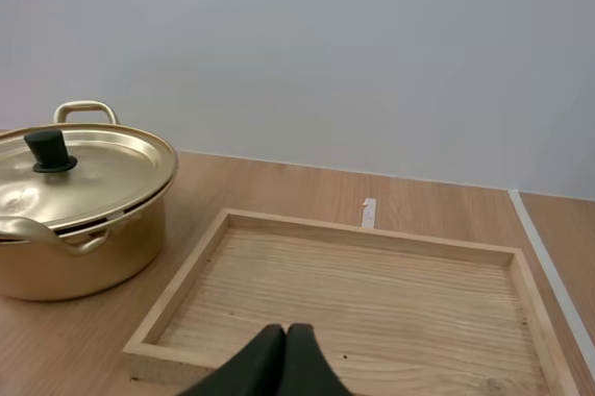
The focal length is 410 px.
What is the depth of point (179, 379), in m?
0.236
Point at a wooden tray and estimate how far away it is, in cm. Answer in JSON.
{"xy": [434, 328], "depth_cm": 27.9}
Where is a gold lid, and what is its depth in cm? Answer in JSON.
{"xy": [126, 164], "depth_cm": 31.4}
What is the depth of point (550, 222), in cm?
42.0
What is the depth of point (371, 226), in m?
0.391
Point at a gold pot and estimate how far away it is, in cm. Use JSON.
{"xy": [82, 188], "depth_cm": 27.5}
